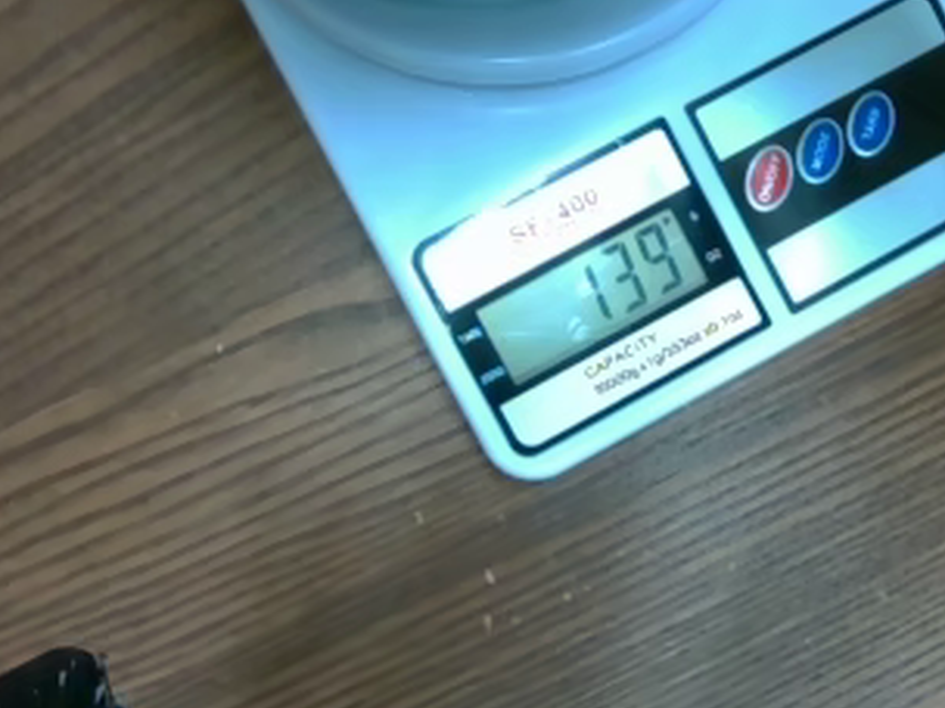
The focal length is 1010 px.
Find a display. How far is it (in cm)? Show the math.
Position in the image: (629, 274)
Opposite edges: (494, 349), (689, 245)
Apparent size = sqrt((689 - 494)**2 + (349 - 245)**2) = 221 px
Physical size ~ 5.2 cm
Depth = focal length * physical size / apparent size = 1010 * 5.2 / 221 = 23.8 cm
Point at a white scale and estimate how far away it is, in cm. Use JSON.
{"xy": [657, 166], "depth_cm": 23.7}
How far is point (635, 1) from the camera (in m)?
0.221
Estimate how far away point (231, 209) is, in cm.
25.2
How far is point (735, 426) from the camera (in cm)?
25.4
